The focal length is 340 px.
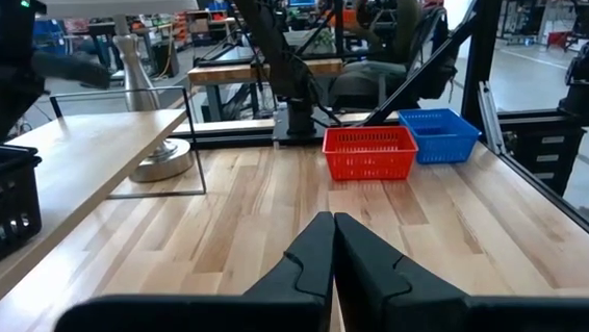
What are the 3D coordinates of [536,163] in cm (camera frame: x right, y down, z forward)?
(53.7, -0.5, 72.1)

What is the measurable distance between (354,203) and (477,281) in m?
0.20

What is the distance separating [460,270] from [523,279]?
6.3 centimetres

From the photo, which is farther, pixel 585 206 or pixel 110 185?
pixel 585 206

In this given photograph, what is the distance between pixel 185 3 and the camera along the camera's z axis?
0.54 metres

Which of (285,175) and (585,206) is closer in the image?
(285,175)

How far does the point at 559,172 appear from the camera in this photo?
724 millimetres

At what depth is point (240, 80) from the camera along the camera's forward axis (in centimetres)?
178.4

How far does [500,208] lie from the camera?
46.4 centimetres

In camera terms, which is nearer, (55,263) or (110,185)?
(110,185)

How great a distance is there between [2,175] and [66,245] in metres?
0.32

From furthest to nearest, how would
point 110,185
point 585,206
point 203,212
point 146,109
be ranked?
1. point 585,206
2. point 146,109
3. point 203,212
4. point 110,185

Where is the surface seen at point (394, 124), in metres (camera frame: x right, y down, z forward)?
(0.221, -0.091, 0.735)

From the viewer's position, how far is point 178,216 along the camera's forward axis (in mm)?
520

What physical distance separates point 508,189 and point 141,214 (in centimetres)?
57.3

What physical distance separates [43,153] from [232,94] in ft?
6.44

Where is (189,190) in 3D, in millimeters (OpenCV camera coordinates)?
(-181, 44, 592)

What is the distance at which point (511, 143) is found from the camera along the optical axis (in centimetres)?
70.9

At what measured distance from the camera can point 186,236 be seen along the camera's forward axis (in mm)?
473

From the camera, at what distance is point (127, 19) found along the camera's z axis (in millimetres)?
558

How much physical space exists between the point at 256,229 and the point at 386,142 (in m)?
0.30

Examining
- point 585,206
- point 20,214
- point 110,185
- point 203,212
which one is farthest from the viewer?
point 585,206

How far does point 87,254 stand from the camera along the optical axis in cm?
45.5
